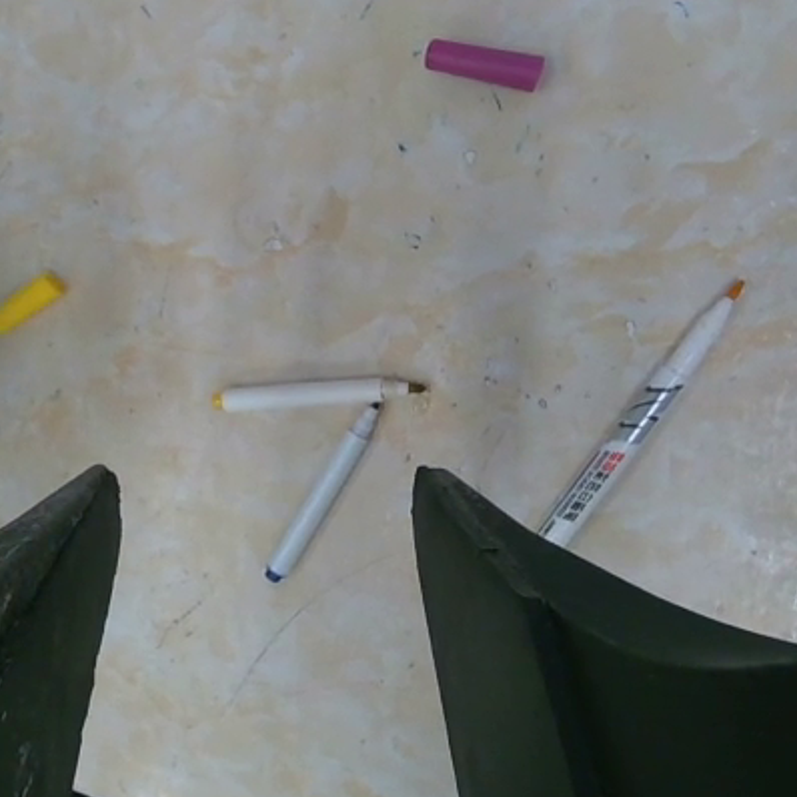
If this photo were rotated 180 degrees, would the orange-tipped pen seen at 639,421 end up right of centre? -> no
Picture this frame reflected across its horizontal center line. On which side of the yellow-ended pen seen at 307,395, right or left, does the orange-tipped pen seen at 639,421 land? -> right
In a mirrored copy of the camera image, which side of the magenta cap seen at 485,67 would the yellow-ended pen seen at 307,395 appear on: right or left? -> right
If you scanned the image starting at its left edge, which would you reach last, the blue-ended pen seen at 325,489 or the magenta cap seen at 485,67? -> the magenta cap
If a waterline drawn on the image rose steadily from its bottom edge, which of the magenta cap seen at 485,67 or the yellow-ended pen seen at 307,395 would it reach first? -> the yellow-ended pen
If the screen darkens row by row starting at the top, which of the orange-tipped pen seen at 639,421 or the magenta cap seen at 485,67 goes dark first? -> the magenta cap
